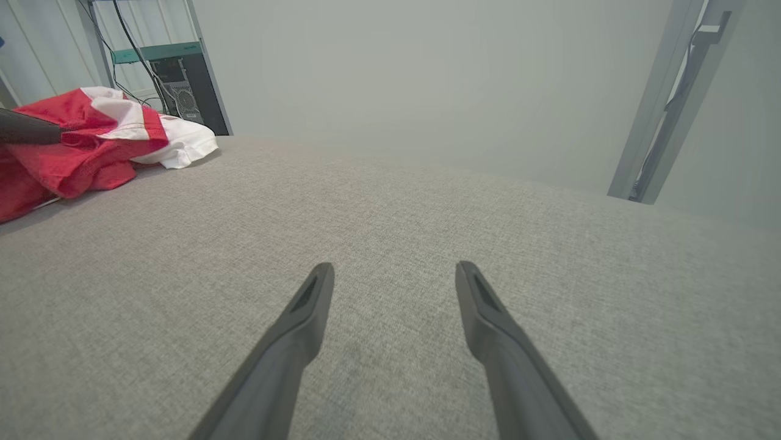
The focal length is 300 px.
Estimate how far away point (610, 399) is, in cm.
9.3
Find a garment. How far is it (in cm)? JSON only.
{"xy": [120, 135], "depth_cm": 26.9}
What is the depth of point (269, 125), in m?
0.790
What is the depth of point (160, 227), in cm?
20.4
